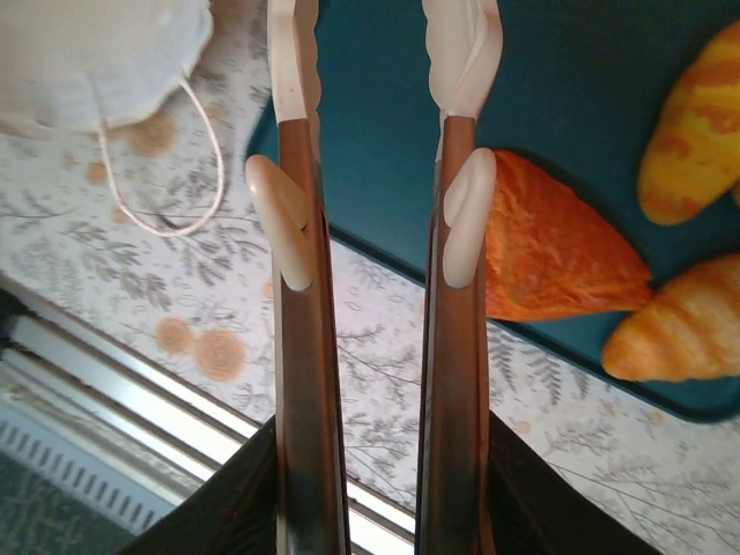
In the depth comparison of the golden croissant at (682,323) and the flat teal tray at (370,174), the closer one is the golden croissant.
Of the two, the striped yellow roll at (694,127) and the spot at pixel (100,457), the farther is the spot at pixel (100,457).
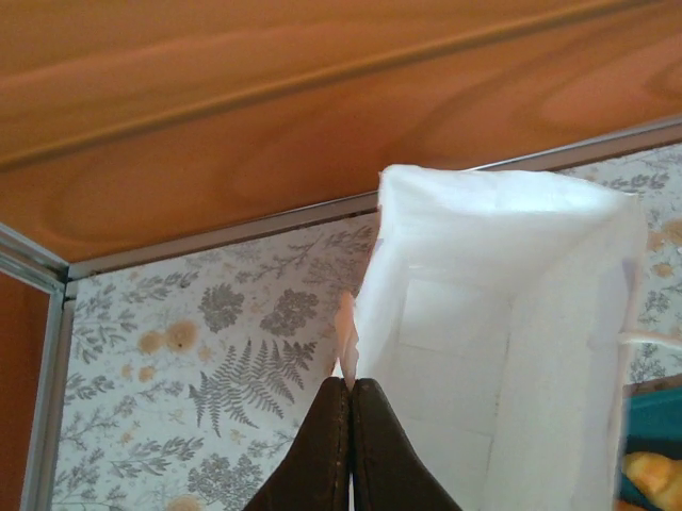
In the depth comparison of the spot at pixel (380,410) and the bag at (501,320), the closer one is the spot at pixel (380,410).
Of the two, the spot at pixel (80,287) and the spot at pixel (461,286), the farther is the spot at pixel (80,287).
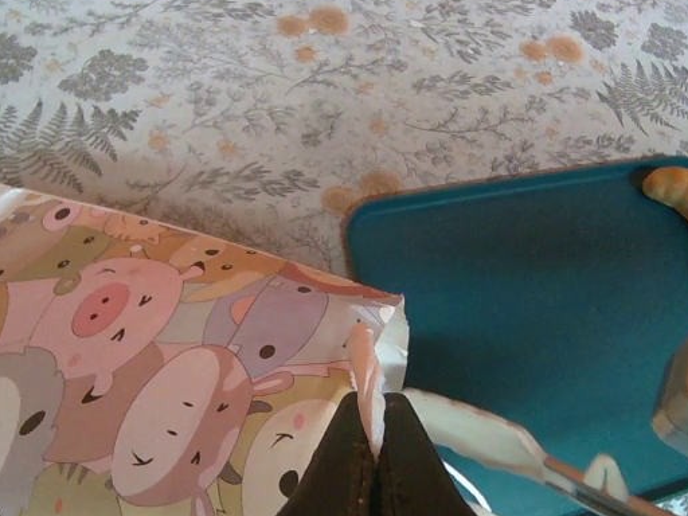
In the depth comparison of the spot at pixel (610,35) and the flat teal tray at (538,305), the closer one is the flat teal tray at (538,305).
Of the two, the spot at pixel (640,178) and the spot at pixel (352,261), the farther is the spot at pixel (640,178).
